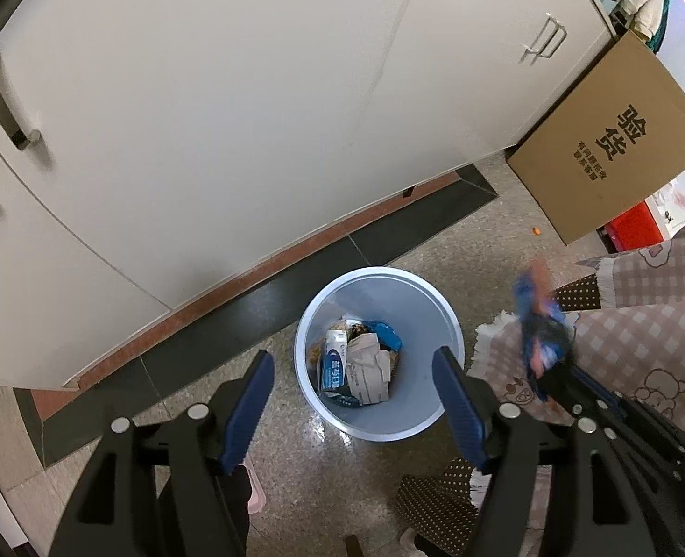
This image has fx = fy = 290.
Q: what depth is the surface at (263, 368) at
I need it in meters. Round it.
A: Approx. 0.11 m.
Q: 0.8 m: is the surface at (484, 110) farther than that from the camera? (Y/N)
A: N.
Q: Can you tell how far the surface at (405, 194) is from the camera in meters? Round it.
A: Approx. 0.80 m.
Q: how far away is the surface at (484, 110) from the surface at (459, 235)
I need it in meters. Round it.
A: Approx. 0.39 m.
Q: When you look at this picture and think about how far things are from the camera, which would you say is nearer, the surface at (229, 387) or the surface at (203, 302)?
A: The surface at (229, 387).
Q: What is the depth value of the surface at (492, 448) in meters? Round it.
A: Approx. 0.06 m.
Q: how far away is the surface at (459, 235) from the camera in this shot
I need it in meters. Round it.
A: Approx. 0.80 m.
